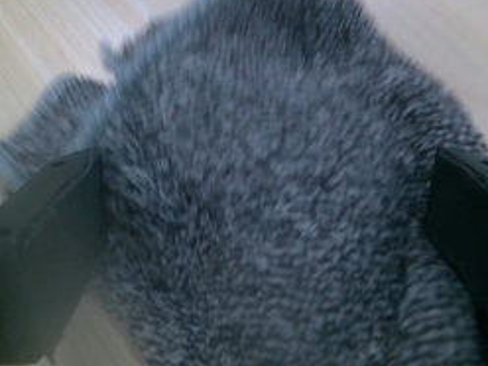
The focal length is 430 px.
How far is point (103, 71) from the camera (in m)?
0.147
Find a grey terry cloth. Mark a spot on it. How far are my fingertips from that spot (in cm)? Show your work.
Where the fingertips would meet: pixel (261, 170), depth ≈ 11.2 cm
Grey terry cloth: pixel (266, 124), depth ≈ 12.6 cm
Ahead = object depth - fingertip depth = 12.6 - 11.2 = 1.4 cm
Right of the fingertips ≈ 0.3 cm
Down from the fingertips ≈ -1.2 cm
Straight-line distance = √(ahead² + right² + down²) = √(1.4² + 0.3² + (-1.2)²) = 1.9 cm
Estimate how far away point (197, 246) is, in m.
0.105
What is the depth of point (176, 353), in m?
0.096
